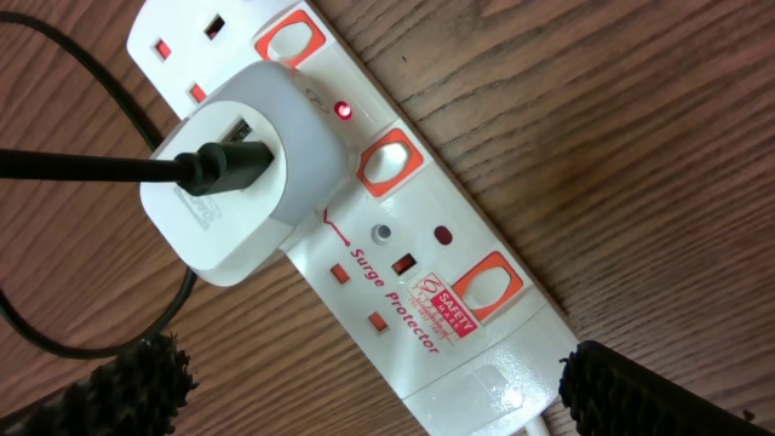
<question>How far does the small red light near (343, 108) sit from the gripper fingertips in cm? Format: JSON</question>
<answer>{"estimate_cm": 8.3}</answer>
